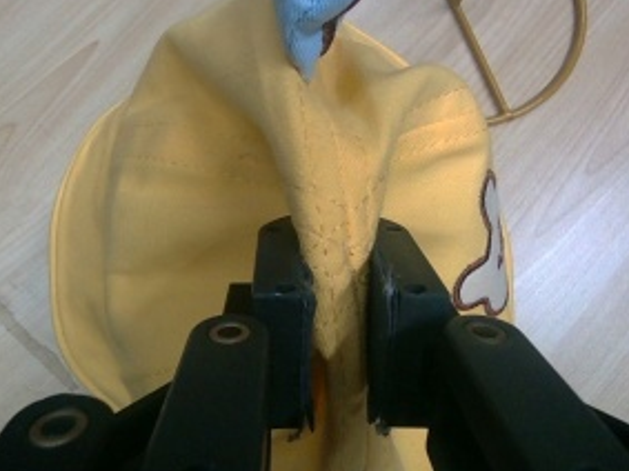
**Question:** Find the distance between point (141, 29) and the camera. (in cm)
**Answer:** Around 29.7 cm.

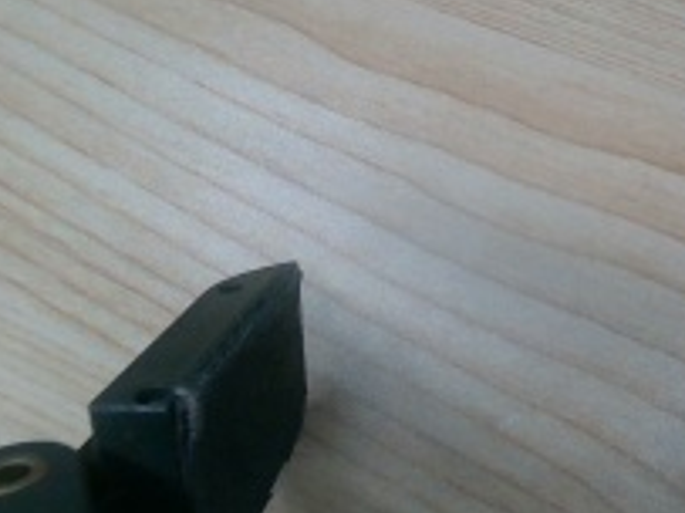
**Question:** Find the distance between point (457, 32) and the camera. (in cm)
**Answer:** Around 14.1 cm.

